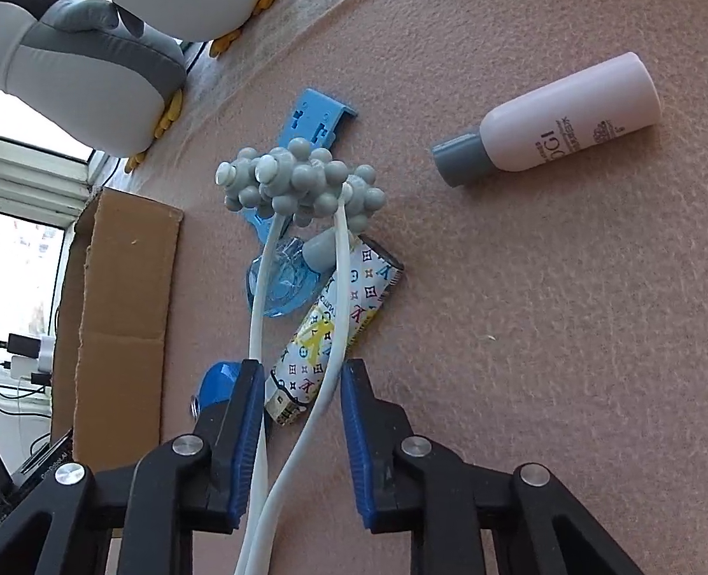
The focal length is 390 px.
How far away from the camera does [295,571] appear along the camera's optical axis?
14.1 cm

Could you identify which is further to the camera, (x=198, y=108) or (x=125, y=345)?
(x=198, y=108)

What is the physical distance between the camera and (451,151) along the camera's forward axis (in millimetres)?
112

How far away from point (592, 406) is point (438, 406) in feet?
0.16

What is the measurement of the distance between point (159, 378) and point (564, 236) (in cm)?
25.4

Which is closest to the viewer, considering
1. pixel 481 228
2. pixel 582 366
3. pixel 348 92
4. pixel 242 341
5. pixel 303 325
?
pixel 582 366

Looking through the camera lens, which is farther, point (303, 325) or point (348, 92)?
point (348, 92)

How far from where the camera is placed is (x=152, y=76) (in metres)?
0.31

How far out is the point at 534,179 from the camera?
108mm

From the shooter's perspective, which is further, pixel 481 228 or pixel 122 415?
pixel 122 415

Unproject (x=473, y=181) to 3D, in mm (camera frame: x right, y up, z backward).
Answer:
(40, 34, -123)

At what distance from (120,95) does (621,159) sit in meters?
0.41

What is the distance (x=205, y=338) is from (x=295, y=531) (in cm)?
12.4

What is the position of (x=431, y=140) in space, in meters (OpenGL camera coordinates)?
(0.030, 0.054, -0.137)

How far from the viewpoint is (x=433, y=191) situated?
0.13 m

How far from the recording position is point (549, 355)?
0.323 ft

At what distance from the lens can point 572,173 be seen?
0.328 ft

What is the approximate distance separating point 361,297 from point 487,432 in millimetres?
61

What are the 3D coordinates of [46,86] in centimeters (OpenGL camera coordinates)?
(-31.1, 20.9, -27.4)

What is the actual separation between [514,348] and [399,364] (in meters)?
0.04

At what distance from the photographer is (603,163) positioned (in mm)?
93

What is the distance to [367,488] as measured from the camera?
7.3cm

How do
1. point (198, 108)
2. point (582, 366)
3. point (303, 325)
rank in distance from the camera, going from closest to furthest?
point (582, 366), point (303, 325), point (198, 108)
